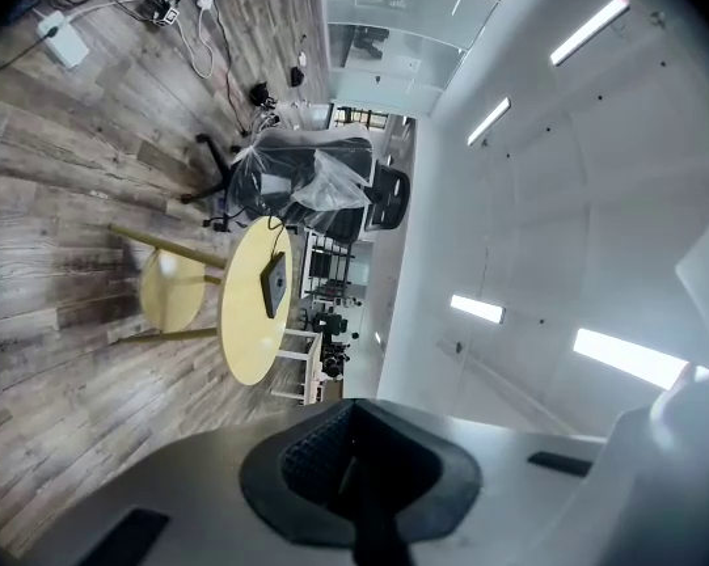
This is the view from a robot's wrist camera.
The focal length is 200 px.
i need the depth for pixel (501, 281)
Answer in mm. 3285 millimeters
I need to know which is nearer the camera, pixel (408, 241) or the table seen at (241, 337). the table seen at (241, 337)
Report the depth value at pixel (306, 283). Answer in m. 4.580 meters
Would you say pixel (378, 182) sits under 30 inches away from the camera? no
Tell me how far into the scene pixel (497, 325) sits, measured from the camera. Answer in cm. 311.1 centimeters
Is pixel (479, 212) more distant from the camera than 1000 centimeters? no
